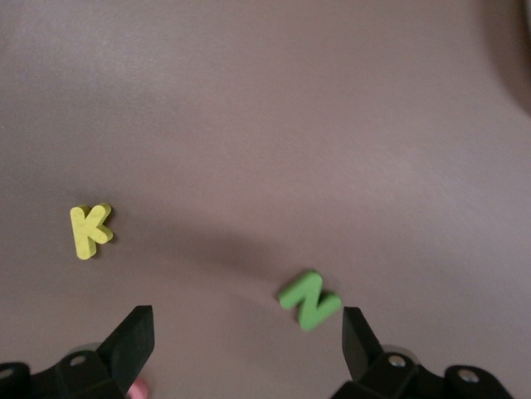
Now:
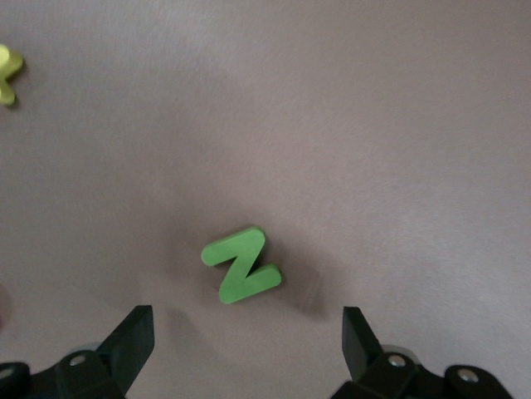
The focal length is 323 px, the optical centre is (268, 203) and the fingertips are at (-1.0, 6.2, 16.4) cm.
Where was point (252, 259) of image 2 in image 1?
[316, 295]
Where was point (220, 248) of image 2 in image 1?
[292, 294]
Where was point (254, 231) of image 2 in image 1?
[313, 276]
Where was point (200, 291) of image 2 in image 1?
[287, 327]
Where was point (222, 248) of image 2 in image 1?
[293, 293]
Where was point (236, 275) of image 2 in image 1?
[309, 309]
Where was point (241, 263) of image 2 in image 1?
[310, 300]
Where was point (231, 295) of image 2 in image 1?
[309, 325]
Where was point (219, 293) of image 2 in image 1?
[300, 325]
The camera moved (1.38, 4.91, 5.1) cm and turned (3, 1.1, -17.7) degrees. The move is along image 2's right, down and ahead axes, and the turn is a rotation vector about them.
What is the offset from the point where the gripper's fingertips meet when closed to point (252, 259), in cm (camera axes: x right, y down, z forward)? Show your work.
Match in image 1: (316, 295)
Lens distortion: small
Corrected for the turn = (316, 295) rotated by (-3, -1.1, 17.7) degrees = (277, 323)
Disparity in y = 323 - 259 = 64 px
Pixels from centre = 323 - 203 = 120 px
Depth = (focal length * move down - pixels from centre * move ahead) / disparity = (323 * 4.91 - 120 * 5.1) / 64 = (1585.93 - 612) / 64 = 973.93 / 64 = 15.2 cm
Right of the camera = (x - centre x) * depth / focal length = (252 - 268) * 15.2 / 323 = -0.8 cm
Down from the camera = (y - centre y) * depth / focal length = (259 - 203) * 15.2 / 323 = 2.6 cm
From the fingertips = (right, down, depth) - fingertips = (-0.8, 2.6, 15.2) - (-1.0, 6.2, 16.4) = (0.2, -3.6, -1.2) cm
Between the fingers? no
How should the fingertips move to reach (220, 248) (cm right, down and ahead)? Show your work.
Match in image 1: (292, 294)
Lens distortion: small
Corrected for the turn = (292, 294) rotated by (-3, -1.1, 17.7) degrees = (254, 314)
Disparity in y = 314 - 248 = 66 px
Pixels from centre = 314 - 203 = 111 px
Depth = (focal length * move down - pixels from centre * move ahead) / disparity = (323 * 4.91 - 111 * 5.1) / 66 = (1585.93 - 566.1) / 66 = 1019.83 / 66 = 15.5 cm
Right of the camera = (x - centre x) * depth / focal length = (220 - 268) * 15.5 / 323 = -2.3 cm
Down from the camera = (y - centre y) * depth / focal length = (248 - 203) * 15.5 / 323 = 2.2 cm
From the fingertips = (right, down, depth) - fingertips = (-2.3, 2.2, 15.5) - (-1.0, 6.2, 16.4) = (-1.3, -4.0, -0.9) cm
Between the fingers? no
